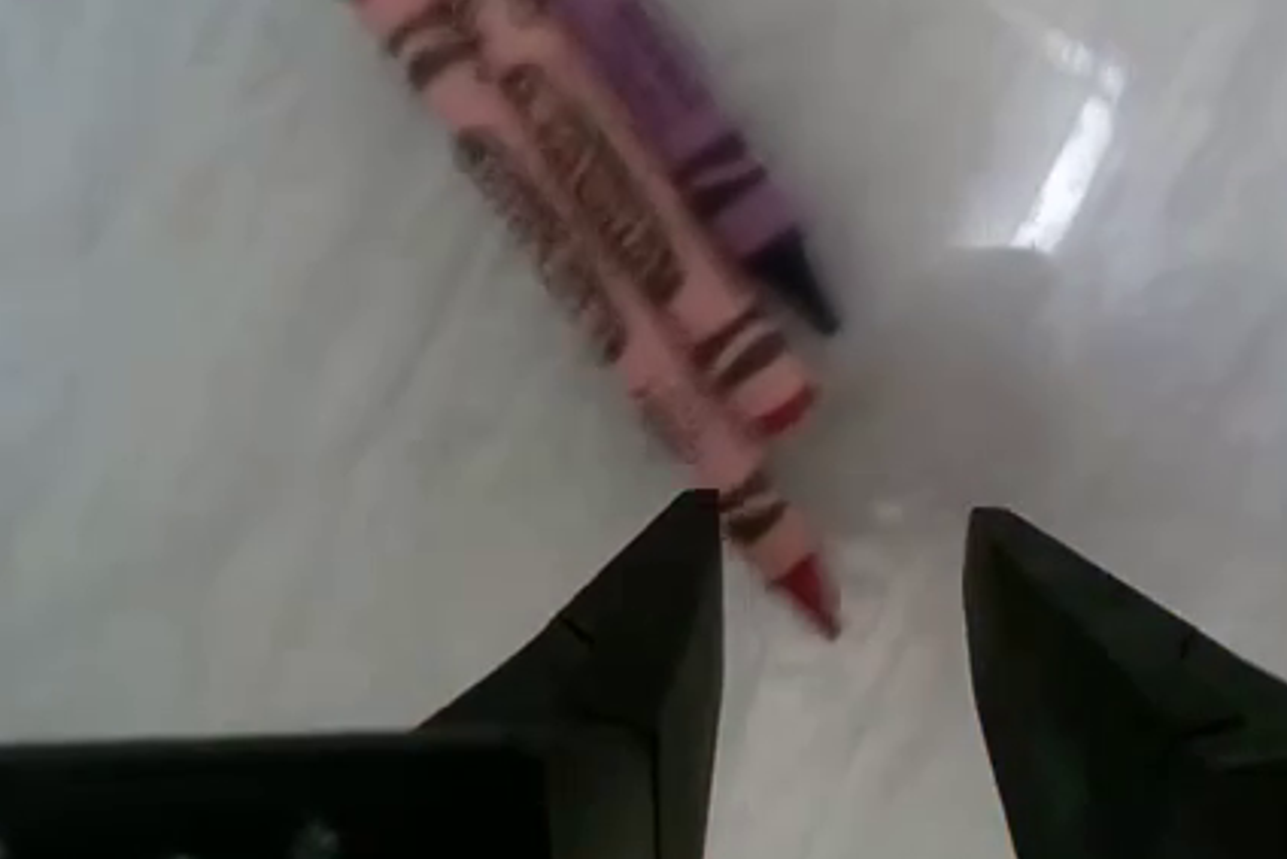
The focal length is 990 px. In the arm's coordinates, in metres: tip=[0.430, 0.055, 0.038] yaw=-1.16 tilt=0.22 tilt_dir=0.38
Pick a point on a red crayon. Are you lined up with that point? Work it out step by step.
Red crayon: pixel (739, 456)
Going straight down, the gripper lands at: (831, 520)
Gap right in the picture: about -0.012 m
Gap up in the picture: about 0.010 m
Picture right, in the arm's axes = (cos(yaw), sin(yaw)) = (cos(-1.16), sin(-1.16)) = (0.399, -0.917)
Picture up, in the arm's axes = (-sin(yaw), cos(yaw)) = (0.917, 0.399)
Move = gap right * picture right + gap up * picture up = -0.012 * (0.399, -0.917) + 0.010 * (0.917, 0.399) = (0.004, 0.015) m
New position = tip + move = (0.430, 0.055) + (0.004, 0.015) = (0.434, 0.070) m
Length of the move = sqrt(0.004^2 + 0.015^2) = 0.016 m
Lined up (within 0.02 m)? 0.016 < 0.02, so yes
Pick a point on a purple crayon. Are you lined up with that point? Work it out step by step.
Purple crayon: pixel (623, 62)
Going straight down, the gripper lands at: (831, 520)
Gap right in the picture: about -0.024 m
Gap up in the picture: about 0.053 m
Picture right, in the arm's axes = (cos(yaw), sin(yaw)) = (cos(-1.16), sin(-1.16)) = (0.399, -0.917)
Picture up, in the arm's axes = (-sin(yaw), cos(yaw)) = (0.917, 0.399)
Move = gap right * picture right + gap up * picture up = -0.024 * (0.399, -0.917) + 0.053 * (0.917, 0.399) = (0.039, 0.043) m
New position = tip + move = (0.430, 0.055) + (0.039, 0.043) = (0.469, 0.098) m
Length of the move = sqrt(0.039^2 + 0.043^2) = 0.058 m
Lined up (within 0.02 m)? 0.058 >= 0.02, so no
